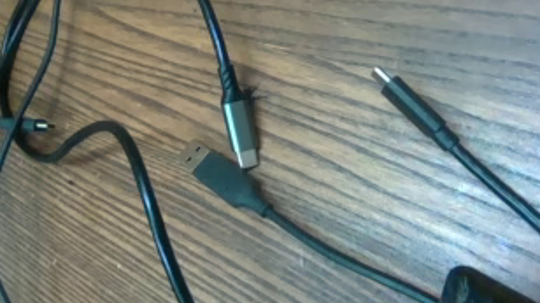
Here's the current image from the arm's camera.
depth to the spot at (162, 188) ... 10 inches
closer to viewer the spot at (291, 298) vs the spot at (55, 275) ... the spot at (291, 298)
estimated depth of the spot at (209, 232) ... 10 inches
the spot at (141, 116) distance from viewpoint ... 11 inches
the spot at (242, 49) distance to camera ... 10 inches
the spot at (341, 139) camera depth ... 9 inches
